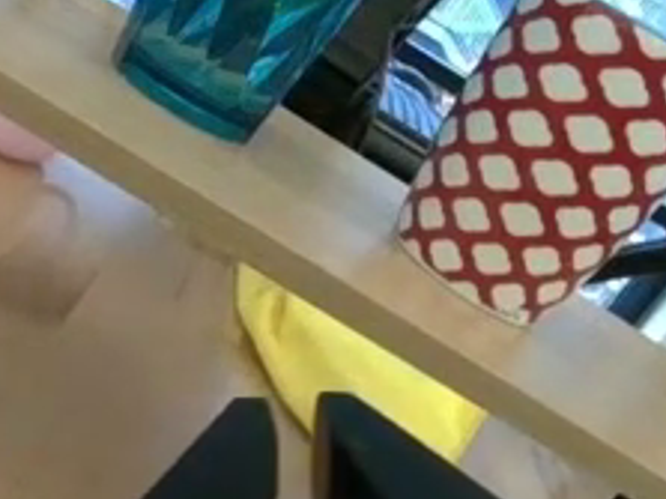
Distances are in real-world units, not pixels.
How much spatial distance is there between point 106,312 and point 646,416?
28.7 centimetres

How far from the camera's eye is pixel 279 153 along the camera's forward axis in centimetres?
38.4

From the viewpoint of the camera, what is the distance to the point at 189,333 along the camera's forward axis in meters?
0.564

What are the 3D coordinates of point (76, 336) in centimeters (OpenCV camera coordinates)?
(-13.1, 4.4, 48.0)

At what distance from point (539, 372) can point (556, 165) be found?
0.233 feet

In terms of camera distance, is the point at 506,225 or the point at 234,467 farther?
the point at 506,225

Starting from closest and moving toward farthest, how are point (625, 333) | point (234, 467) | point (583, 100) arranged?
point (234, 467), point (583, 100), point (625, 333)

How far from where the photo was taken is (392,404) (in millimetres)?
593

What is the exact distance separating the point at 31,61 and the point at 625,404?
241mm

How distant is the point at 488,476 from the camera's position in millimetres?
641

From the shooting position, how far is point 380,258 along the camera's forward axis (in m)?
0.338

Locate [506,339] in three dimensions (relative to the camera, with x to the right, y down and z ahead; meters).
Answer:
(0.059, 0.031, 0.346)

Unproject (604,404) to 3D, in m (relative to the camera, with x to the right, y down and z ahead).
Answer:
(0.093, 0.054, 0.349)

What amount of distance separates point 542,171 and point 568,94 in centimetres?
2.8

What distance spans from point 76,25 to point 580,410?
234 millimetres

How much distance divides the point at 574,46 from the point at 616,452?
13.2cm

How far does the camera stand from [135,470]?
412 mm

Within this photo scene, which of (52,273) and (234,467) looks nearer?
(234,467)

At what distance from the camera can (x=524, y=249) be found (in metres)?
0.360

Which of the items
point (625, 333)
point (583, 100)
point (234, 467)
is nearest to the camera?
point (234, 467)

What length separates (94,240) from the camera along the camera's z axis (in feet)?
1.961

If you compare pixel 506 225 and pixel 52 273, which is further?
pixel 52 273

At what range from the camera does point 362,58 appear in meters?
0.726
